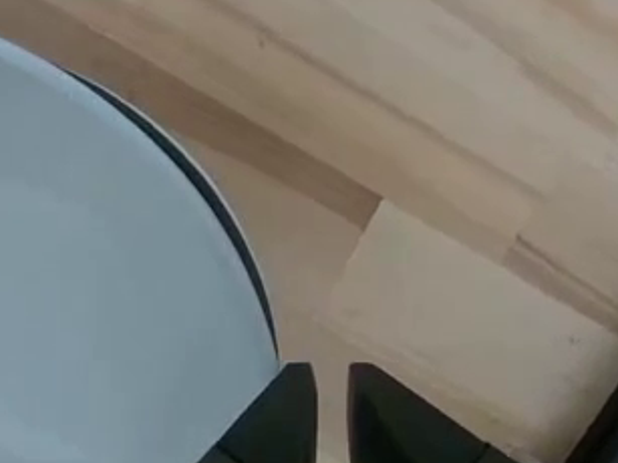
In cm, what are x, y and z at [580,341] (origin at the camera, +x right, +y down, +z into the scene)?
(10.5, 4.3, 25.6)

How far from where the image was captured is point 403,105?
0.775ft

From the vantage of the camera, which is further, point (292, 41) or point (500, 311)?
point (500, 311)

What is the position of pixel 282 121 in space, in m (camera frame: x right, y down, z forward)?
(-0.010, -0.038, 0.232)

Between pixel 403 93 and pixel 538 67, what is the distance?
4.9 centimetres

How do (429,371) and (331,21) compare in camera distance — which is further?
(429,371)

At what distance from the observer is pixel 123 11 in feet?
0.726

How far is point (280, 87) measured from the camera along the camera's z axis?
0.230 meters

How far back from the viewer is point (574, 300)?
0.253m

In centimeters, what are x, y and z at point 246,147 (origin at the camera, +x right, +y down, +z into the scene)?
(-2.2, -2.9, 23.2)

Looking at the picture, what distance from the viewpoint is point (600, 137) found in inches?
9.67

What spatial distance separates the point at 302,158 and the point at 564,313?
11.7cm

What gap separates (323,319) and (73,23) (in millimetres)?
134

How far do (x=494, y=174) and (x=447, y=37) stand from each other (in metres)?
0.051

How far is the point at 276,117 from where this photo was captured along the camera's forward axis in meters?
0.232

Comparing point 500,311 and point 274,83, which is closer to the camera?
point 274,83

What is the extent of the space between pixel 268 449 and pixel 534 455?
0.726 ft

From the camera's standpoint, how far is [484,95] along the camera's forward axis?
23.9 cm

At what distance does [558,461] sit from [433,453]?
0.219 metres

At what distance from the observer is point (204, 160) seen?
0.231 metres

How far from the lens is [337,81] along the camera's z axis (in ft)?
0.762
